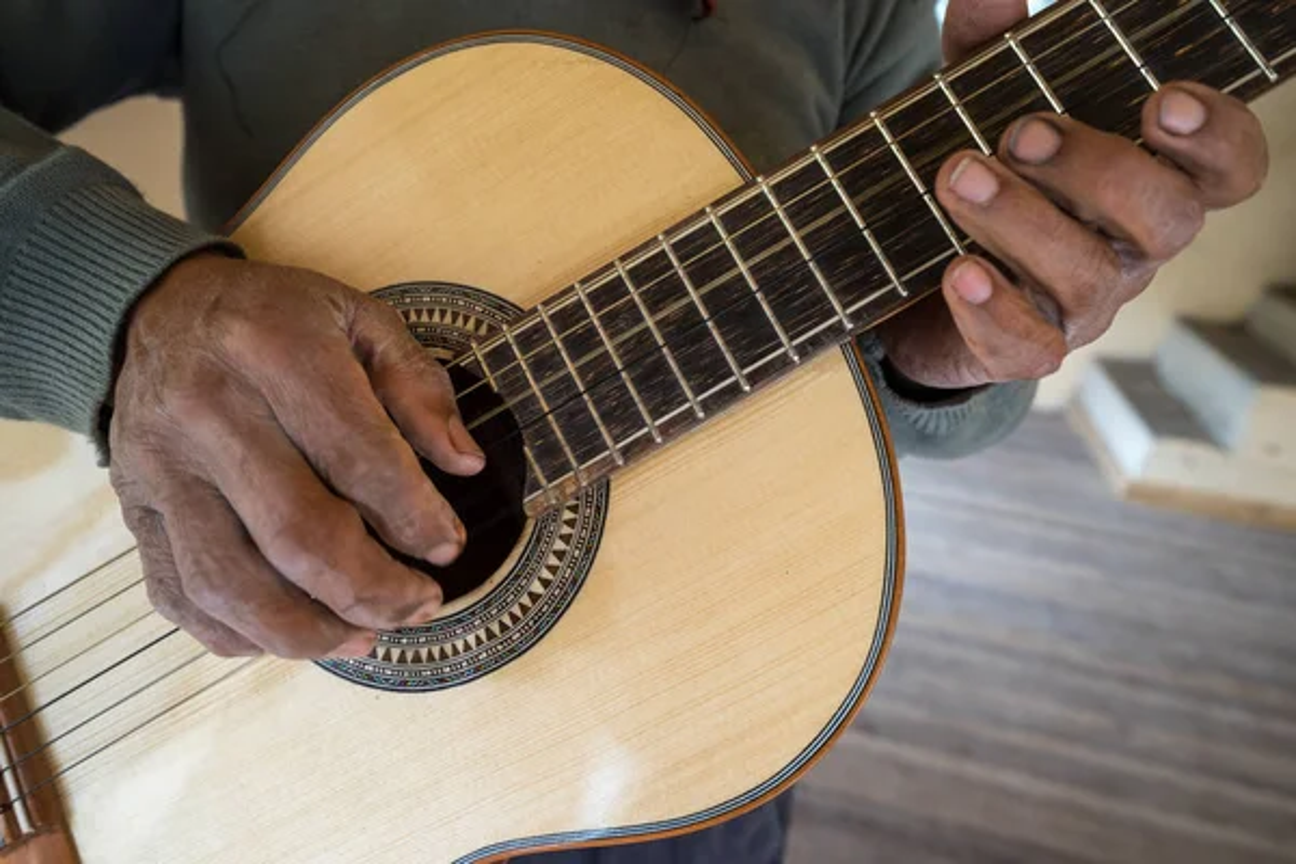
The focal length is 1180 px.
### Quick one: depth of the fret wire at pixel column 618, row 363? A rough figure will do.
I'd estimate 0.39 m.

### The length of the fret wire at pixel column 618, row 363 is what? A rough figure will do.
About 0.06 m.

